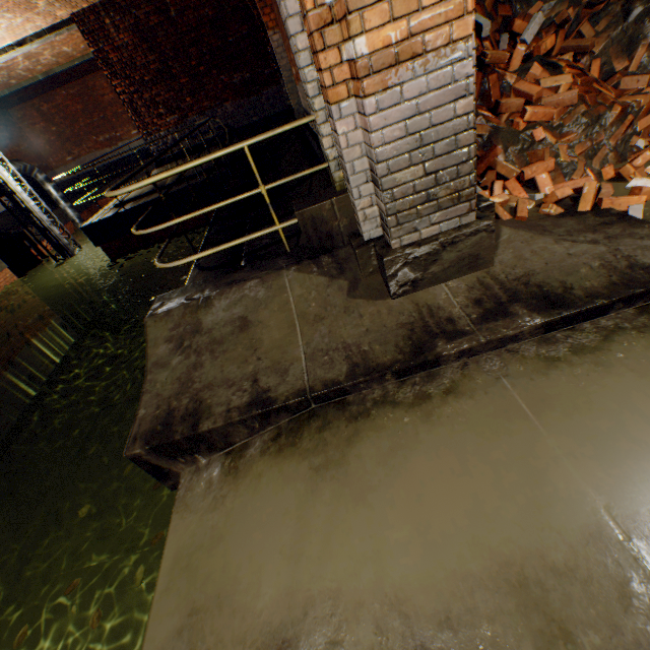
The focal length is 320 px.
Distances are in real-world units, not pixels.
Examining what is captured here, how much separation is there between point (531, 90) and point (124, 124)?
22008 mm

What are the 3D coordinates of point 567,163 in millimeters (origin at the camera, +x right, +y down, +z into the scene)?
(2514, -1681, 3373)

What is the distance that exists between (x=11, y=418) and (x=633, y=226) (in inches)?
614

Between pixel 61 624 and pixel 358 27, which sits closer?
pixel 358 27

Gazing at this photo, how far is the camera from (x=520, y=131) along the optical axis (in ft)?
11.7

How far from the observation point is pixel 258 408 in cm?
235

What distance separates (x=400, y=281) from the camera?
2.60m

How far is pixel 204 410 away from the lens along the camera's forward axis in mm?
2482

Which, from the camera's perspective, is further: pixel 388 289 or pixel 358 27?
pixel 388 289

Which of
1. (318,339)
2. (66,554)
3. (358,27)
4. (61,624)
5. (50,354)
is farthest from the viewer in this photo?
(50,354)

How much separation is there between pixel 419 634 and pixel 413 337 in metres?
1.60

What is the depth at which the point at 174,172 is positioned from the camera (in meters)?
2.75

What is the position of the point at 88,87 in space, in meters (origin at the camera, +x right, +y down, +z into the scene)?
(-12.53, -12.59, 17.25)

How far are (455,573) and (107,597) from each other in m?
8.65

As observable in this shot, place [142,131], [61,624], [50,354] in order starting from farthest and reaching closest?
[50,354]
[142,131]
[61,624]

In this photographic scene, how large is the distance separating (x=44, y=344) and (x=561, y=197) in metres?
16.4

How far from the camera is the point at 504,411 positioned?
1.92 m

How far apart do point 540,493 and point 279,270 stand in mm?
2489

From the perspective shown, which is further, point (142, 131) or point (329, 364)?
point (142, 131)

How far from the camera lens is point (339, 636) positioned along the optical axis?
1405 mm

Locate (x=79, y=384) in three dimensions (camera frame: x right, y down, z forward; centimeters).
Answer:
(-932, 226, 1235)

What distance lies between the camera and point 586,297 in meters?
2.20

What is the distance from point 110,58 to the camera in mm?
9367
